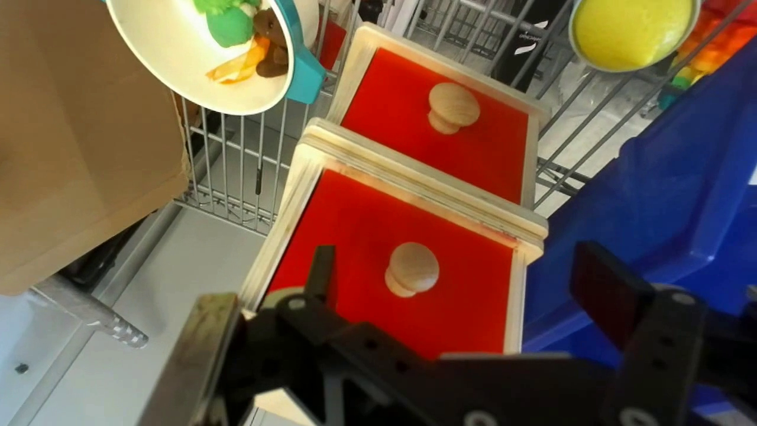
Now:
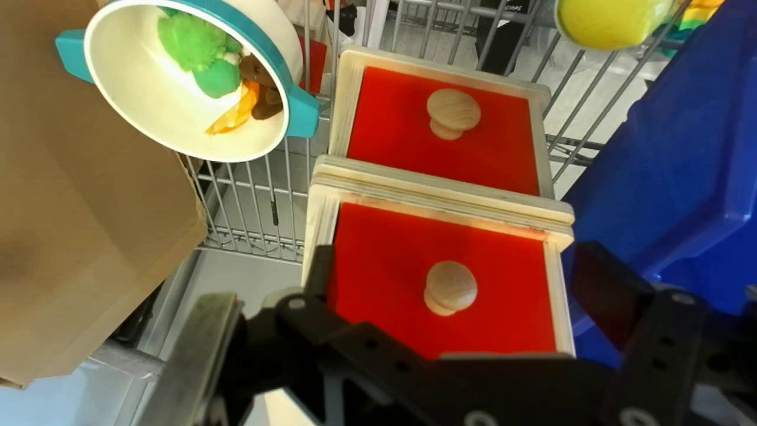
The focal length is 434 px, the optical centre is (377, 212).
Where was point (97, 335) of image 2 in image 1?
[51, 265]
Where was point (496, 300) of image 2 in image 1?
[455, 293]
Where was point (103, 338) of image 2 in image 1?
[56, 268]
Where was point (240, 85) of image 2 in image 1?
[251, 38]
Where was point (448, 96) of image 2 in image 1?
[452, 90]
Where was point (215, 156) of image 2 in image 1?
[211, 104]
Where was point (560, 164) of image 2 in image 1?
[546, 189]
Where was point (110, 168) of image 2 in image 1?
[103, 96]
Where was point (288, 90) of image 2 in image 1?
[297, 50]
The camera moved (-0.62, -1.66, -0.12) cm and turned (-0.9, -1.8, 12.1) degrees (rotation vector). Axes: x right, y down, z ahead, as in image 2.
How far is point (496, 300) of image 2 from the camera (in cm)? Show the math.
Match in image 1: (455, 293)
Lens distortion: small
Corrected for the turn = (455, 293) rotated by (0.9, 1.8, -12.1) degrees = (483, 267)
Shift in y = 267 - 300 = -33 px
Pixels from centre = 267 - 212 = 55 px
Depth = (focal length * move down - pixels from centre * move ahead) / shift = (434 * (-1.66) - 55 * (-0.12)) / (-33) = (-720.44 - (-6.6)) / (-33) = -713.84 / (-33) = 21.6 cm
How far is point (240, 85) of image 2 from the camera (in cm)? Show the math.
Match in image 1: (251, 38)
Lens distortion: small
Corrected for the turn = (251, 38) rotated by (0.9, 1.8, -12.1) degrees = (231, 61)
Shift in y = 61 - 85 = -24 px
Pixels from centre = 61 - 212 = -151 px
Depth = (focal length * move down - pixels from centre * move ahead) / shift = (434 * (-1.66) - (-151) * (-0.12)) / (-24) = (-720.44 - 18.12) / (-24) = -738.56 / (-24) = 30.8 cm
